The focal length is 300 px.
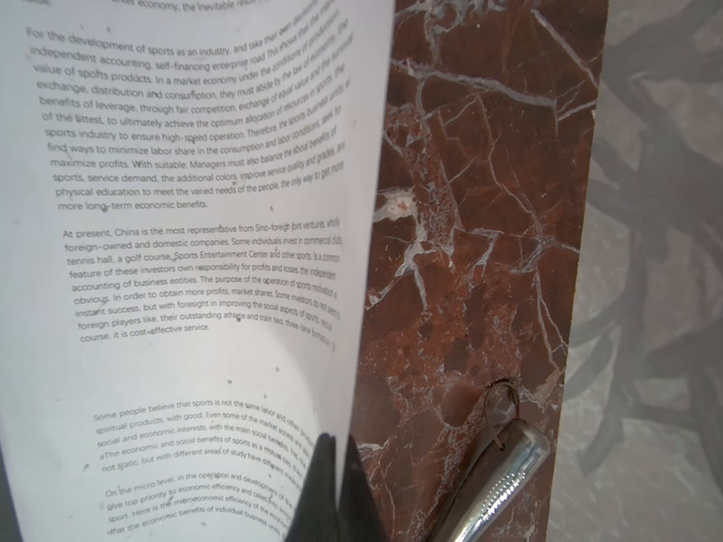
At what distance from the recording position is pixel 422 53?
0.606ft

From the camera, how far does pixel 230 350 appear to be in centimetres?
15.1

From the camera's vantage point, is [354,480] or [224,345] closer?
[354,480]

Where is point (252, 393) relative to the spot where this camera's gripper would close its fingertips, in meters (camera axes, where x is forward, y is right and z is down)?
(0.065, -0.048, 0.010)

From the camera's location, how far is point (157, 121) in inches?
4.95

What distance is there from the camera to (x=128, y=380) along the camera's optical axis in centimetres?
13.4

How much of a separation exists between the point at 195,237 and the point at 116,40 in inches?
3.14

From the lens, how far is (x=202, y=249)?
13.9 centimetres

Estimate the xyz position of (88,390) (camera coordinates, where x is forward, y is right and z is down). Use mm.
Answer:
(128, -126, 52)

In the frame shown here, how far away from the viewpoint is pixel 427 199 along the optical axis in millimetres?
200

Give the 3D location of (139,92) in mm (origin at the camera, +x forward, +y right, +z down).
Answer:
(122, -95, -71)

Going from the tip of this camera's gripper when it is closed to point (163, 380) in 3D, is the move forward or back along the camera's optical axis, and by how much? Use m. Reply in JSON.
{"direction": "forward", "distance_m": 0.047}

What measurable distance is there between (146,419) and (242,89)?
156 millimetres

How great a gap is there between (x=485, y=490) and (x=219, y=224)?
247mm

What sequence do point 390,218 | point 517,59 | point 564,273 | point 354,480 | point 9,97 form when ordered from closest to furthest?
point 354,480 < point 9,97 < point 390,218 < point 517,59 < point 564,273

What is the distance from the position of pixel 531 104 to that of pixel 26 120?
0.281 m

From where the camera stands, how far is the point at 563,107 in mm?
242

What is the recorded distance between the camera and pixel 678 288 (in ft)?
0.870

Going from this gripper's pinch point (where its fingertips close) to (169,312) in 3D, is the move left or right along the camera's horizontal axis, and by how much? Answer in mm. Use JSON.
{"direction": "left", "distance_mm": 81}

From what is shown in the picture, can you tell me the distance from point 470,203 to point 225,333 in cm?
17.2

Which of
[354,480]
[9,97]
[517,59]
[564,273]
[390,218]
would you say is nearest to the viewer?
[354,480]

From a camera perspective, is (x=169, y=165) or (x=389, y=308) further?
(x=389, y=308)

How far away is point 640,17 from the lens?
0.271 meters

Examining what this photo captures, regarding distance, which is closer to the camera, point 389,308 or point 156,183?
point 156,183

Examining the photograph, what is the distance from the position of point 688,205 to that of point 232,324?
33.8cm

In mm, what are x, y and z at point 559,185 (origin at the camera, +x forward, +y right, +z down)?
(251, 149, -61)

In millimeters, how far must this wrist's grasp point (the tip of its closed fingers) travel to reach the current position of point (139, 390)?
106
